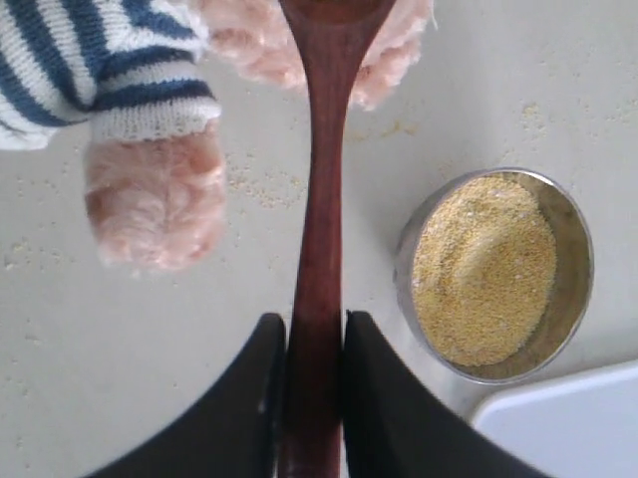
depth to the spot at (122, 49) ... 16 centimetres
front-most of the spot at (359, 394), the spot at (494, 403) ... The spot at (359, 394)
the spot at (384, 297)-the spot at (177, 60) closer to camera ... The spot at (177, 60)
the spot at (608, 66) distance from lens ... 42 centimetres
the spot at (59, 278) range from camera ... 29 centimetres
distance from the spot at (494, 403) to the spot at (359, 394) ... 34 centimetres
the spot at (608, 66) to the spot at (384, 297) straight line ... 28 centimetres
